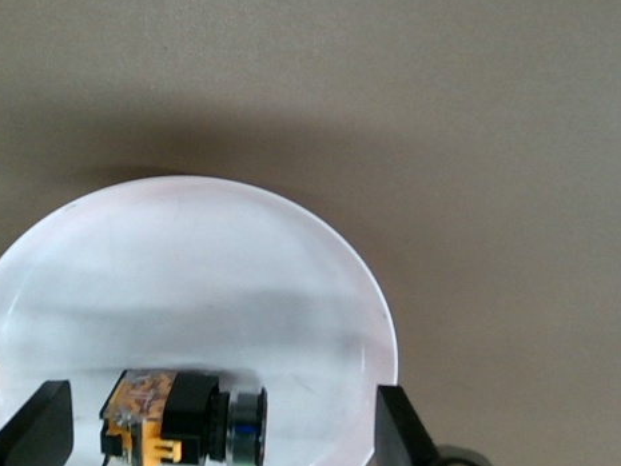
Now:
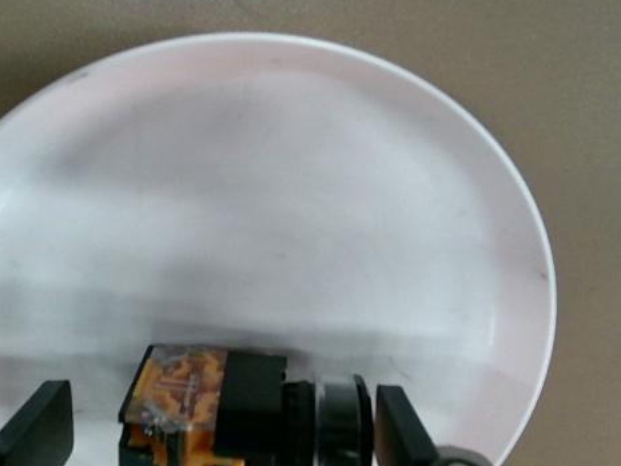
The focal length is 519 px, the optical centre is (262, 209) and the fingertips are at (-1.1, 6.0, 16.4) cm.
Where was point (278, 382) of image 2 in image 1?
[207, 393]
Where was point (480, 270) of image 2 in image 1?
[347, 313]
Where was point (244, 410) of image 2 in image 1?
[181, 410]
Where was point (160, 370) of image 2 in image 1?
[130, 386]
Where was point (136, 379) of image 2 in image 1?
[113, 392]
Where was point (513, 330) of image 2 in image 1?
[373, 353]
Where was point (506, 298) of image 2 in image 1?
[365, 332]
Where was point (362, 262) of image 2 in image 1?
[268, 309]
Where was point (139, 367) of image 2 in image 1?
[115, 384]
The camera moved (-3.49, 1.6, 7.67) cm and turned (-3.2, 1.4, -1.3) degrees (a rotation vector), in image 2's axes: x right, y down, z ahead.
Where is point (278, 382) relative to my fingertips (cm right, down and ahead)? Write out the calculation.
Same point in image 1: (207, 393)
Lens distortion: small
Without the rotation = (207, 393) rotated by (3.2, -1.4, 1.3) degrees = (191, 360)
Shift in x = 191 - 278 = -87 px
Pixels from centre = 191 - 262 = -71 px
Depth = (focal length × move right - pixels from centre × move ahead) / shift = (519 × (-3.49) - (-71) × 7.67) / (-87) = (-1811.31 - (-544.57)) / (-87) = -1266.74 / (-87) = 14.6 cm
Right of the camera = (x - centre x) × depth / focal length = (278 - 262) × 14.6 / 519 = 0.5 cm
Down from the camera = (y - centre y) × depth / focal length = (382 - 209) × 14.6 / 519 = 4.9 cm
From the fingertips = (right, down, depth) - fingertips = (0.5, 4.9, 14.6) - (-1.1, 6.0, 16.4) = (1.6, -1.1, -1.8) cm
Is that point where the fingertips would close? maybe
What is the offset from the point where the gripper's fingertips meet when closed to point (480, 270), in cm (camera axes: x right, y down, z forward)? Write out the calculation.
Same point in image 1: (347, 313)
Lens distortion: small
Without the rotation = (347, 313) rotated by (3.2, -1.4, 1.3) degrees = (331, 285)
Shift in x = 331 - 480 = -149 px
Pixels from centre = 331 - 262 = 69 px
Depth = (focal length × move right - pixels from centre × move ahead) / shift = (519 × (-3.49) - 69 × 7.67) / (-149) = (-1811.31 - 529.23) / (-149) = -2340.54 / (-149) = 15.7 cm
Right of the camera = (x - centre x) × depth / focal length = (480 - 262) × 15.7 / 519 = 6.6 cm
Down from the camera = (y - centre y) × depth / focal length = (270 - 209) × 15.7 / 519 = 1.8 cm
From the fingertips = (right, down, depth) - fingertips = (6.6, 1.8, 15.7) - (-1.1, 6.0, 16.4) = (7.7, -4.2, -0.7) cm
Is that point where the fingertips would close? no
